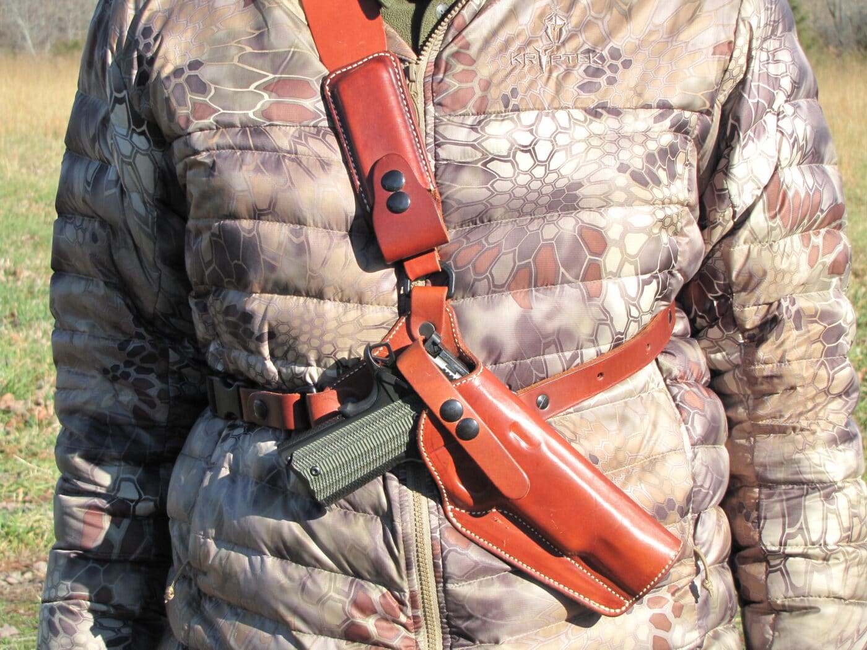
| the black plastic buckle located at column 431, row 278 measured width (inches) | 1.6 |
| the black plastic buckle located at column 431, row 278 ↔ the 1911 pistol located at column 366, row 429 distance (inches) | 4.4 |
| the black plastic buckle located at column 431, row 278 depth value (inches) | 36.2 |
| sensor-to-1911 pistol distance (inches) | 35.3 |
